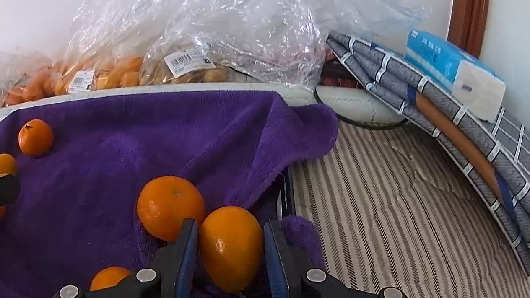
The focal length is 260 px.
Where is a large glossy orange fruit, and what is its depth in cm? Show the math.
Location: (168, 200)
Edges: (142, 224), (197, 189)
Span in pixels = √((197 - 142)² + (224 - 189)²) = 65 px
Real span ≈ 3.9 cm
Depth = focal length × real span / span in pixels = 260 × 3.9 / 65 = 15.6 cm
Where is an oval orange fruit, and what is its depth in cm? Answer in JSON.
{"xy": [108, 277], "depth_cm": 11.0}
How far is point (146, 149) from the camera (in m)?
0.214
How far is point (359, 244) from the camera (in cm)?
14.9
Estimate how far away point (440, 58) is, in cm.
21.0
